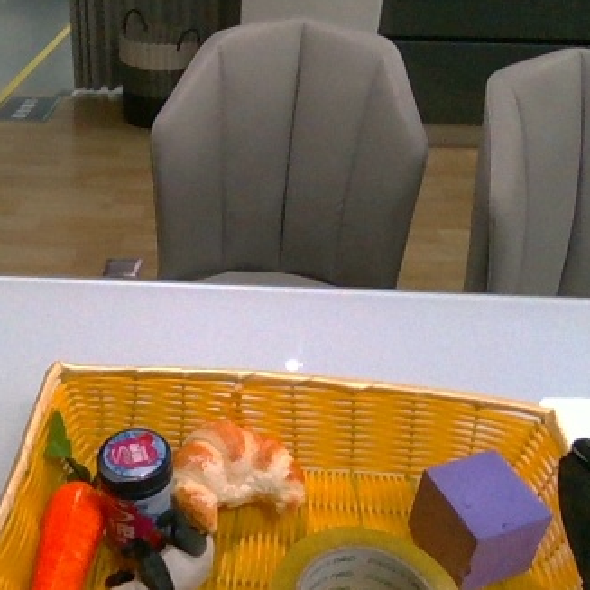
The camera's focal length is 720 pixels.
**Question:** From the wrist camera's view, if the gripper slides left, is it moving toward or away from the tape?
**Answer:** away from

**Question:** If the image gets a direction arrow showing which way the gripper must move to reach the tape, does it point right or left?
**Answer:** right

